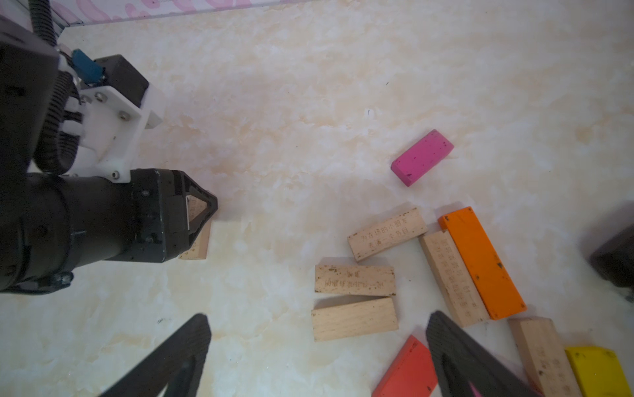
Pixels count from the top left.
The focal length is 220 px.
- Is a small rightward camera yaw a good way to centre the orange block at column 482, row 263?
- Yes
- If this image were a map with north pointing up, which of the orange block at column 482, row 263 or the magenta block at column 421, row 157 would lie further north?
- The magenta block
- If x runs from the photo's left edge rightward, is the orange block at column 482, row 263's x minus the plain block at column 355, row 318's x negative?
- No
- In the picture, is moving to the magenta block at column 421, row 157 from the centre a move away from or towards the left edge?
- Away from
